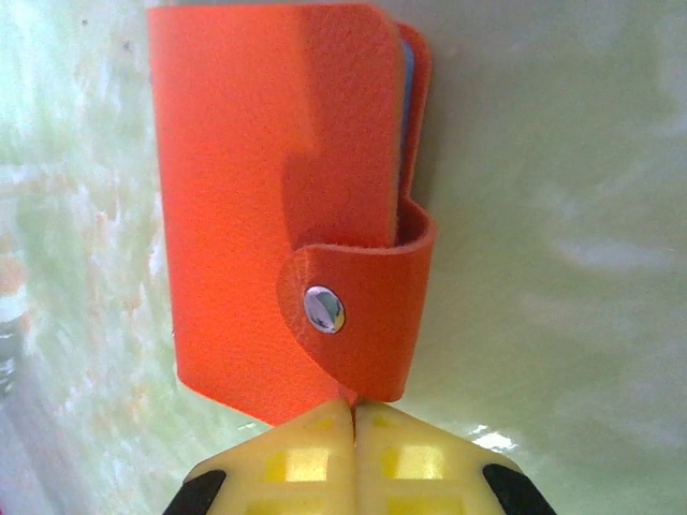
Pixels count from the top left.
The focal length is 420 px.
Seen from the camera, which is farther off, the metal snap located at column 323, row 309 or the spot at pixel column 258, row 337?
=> spot at pixel column 258, row 337
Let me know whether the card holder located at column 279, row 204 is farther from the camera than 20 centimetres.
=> no
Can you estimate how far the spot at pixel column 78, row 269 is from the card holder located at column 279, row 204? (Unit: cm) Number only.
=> 15.1
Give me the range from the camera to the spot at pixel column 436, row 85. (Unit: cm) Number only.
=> 7.5
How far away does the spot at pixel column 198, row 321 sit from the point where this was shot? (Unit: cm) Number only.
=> 11.2
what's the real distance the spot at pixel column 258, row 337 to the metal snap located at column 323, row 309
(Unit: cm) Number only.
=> 3.0
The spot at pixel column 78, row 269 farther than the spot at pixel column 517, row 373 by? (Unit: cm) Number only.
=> 10.6
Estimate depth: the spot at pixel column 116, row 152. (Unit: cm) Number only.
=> 14.1
